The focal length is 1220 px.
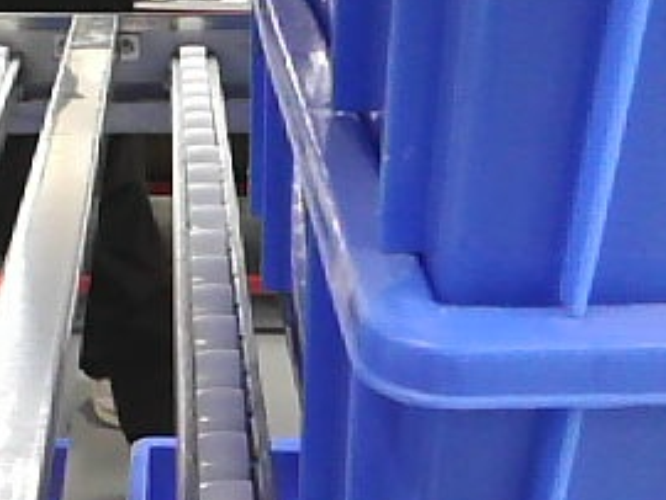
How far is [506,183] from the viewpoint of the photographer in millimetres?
252

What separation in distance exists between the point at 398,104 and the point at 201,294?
39.9cm

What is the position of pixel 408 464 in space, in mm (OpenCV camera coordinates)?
(17, 50, 284)

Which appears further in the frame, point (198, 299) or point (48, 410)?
point (198, 299)

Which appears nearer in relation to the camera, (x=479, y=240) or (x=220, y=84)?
(x=479, y=240)

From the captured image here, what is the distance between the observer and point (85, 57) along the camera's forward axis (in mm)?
999

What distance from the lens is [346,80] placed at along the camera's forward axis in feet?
1.245

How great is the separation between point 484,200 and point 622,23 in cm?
4.0

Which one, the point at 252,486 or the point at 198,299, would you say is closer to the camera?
the point at 252,486

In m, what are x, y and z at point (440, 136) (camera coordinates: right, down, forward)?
(0.021, -0.022, 0.251)

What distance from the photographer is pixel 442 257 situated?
0.251 meters

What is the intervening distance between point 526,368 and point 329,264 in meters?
0.074

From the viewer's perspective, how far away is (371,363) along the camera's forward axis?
249 mm

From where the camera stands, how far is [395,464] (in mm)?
292

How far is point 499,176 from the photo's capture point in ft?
0.814

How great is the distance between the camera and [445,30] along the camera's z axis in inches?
9.96

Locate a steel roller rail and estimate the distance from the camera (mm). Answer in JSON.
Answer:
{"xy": [215, 306], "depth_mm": 644}

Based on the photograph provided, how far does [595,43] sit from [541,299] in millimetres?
52
